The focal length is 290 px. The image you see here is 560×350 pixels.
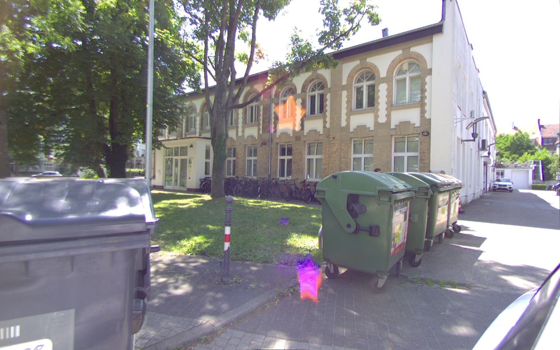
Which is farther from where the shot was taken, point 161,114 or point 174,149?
point 174,149

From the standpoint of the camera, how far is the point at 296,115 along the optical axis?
1725cm

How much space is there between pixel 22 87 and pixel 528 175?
7132 centimetres

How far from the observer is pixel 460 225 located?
26.5 feet

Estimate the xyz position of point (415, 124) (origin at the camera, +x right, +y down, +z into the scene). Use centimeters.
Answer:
(630, -206, 1309)

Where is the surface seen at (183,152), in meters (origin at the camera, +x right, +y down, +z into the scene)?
(-7.93, -1.57, 24.66)

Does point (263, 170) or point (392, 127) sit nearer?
point (392, 127)

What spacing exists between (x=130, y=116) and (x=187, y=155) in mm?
6984

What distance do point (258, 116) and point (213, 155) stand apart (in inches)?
278

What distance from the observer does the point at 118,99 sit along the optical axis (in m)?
14.2

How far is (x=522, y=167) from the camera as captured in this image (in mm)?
53558

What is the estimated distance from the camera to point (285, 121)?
1781cm

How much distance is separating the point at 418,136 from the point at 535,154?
227ft

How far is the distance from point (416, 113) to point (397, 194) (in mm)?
11306

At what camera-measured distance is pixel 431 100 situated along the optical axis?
41.6 feet

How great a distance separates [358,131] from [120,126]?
11797 millimetres

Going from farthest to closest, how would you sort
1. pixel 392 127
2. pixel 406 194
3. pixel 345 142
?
pixel 345 142, pixel 392 127, pixel 406 194

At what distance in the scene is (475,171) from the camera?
19482 mm

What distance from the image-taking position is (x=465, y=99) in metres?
15.8

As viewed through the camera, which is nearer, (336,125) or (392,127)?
(392,127)

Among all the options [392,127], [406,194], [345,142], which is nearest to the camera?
[406,194]

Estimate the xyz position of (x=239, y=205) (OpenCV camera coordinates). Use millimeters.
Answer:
(-1305, 1160, 10386)

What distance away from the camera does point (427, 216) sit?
5122 mm
